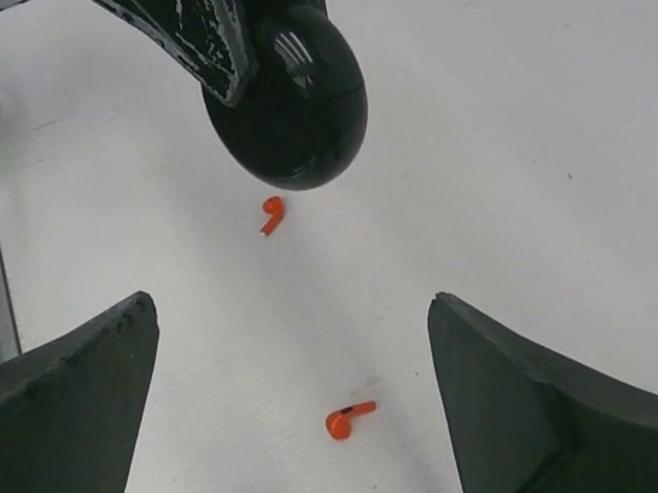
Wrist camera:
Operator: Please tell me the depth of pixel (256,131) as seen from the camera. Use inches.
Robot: 5.4
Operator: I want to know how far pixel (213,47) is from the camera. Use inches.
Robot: 4.9
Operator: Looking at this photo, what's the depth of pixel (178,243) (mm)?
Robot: 409
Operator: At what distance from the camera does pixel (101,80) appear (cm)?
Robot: 51.0
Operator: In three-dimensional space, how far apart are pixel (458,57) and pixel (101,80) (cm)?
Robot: 33.1
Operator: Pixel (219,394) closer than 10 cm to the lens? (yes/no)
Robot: no
